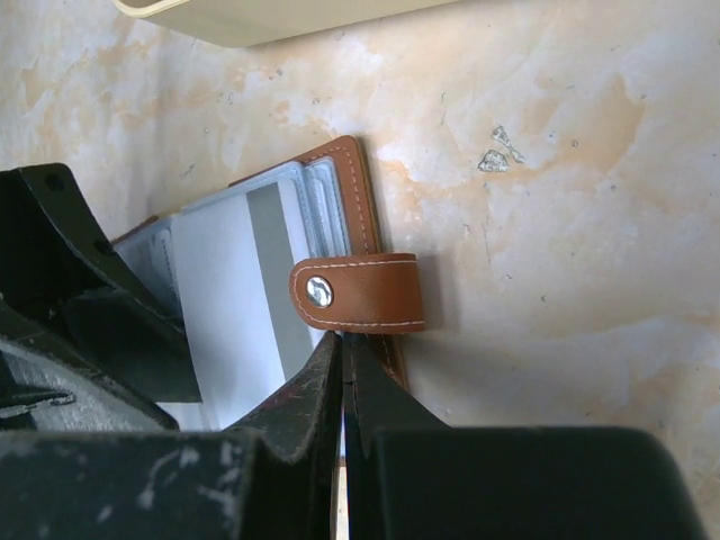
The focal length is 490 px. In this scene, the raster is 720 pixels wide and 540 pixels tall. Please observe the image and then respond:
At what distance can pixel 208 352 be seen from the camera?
0.176 m

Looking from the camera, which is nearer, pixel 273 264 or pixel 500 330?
pixel 500 330

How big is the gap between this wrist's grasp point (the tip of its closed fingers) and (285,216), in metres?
0.043

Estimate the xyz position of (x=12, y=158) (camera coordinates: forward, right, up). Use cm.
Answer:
(34.5, -24.9, 8.0)

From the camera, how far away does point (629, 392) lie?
0.110 m

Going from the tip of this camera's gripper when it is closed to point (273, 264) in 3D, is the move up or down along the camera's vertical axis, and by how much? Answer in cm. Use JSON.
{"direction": "up", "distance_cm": 2.3}

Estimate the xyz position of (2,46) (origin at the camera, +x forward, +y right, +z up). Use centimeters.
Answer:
(34.6, -25.7, 16.0)

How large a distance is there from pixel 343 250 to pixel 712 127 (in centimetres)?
9.5

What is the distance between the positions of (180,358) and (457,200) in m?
0.117

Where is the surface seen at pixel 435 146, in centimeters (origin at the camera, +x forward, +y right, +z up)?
(13.7, 2.1, 3.5)

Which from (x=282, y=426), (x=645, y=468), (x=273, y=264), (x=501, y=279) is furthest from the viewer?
(x=273, y=264)

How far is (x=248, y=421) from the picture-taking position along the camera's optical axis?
0.082 m

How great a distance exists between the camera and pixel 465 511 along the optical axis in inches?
1.20

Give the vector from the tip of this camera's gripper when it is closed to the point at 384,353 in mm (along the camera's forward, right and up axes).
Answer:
(-2, 11, -4)

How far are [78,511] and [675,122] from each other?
12.1 cm

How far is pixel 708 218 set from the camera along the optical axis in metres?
0.100

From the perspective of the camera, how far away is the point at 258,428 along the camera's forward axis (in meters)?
0.079

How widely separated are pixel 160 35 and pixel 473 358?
199 millimetres

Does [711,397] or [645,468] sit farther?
[711,397]

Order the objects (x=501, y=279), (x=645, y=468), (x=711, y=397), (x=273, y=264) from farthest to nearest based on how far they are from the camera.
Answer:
(x=273, y=264) → (x=501, y=279) → (x=711, y=397) → (x=645, y=468)

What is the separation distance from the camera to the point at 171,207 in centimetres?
22.1

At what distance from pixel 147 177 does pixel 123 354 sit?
0.091 meters

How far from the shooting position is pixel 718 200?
0.099 meters

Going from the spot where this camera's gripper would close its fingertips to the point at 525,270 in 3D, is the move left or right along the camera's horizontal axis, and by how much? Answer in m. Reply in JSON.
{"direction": "right", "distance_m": 0.046}

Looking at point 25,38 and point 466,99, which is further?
point 25,38

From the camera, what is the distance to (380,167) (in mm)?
149

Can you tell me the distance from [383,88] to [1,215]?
0.494 ft
